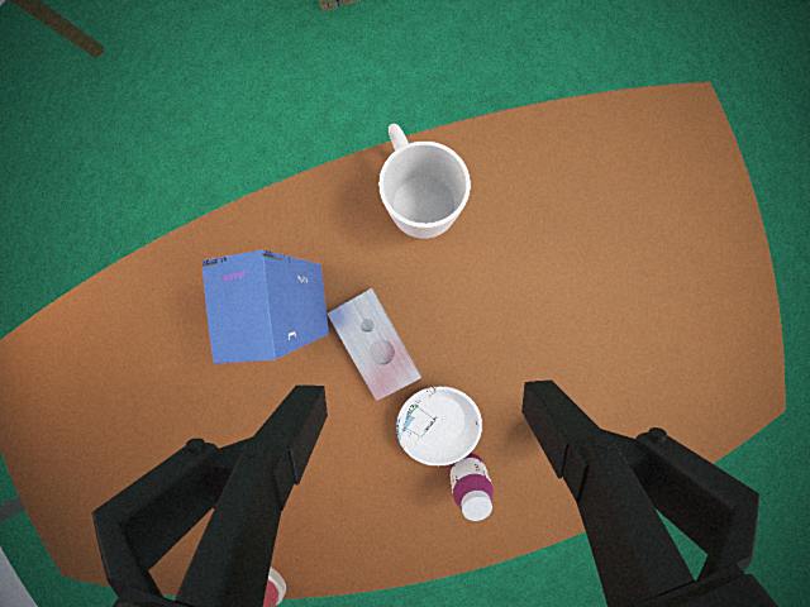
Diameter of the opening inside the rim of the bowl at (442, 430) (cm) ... 8.8
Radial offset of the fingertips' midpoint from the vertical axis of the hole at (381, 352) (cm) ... 5.5
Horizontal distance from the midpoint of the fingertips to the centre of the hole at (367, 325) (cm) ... 6.0
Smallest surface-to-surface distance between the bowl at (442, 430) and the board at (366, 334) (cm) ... 1.2
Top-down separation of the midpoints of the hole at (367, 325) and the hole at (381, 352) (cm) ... 3.3
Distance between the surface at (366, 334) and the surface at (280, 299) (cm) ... 14.2
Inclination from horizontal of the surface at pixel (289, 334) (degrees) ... 90
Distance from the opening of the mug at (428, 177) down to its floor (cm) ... 9.1
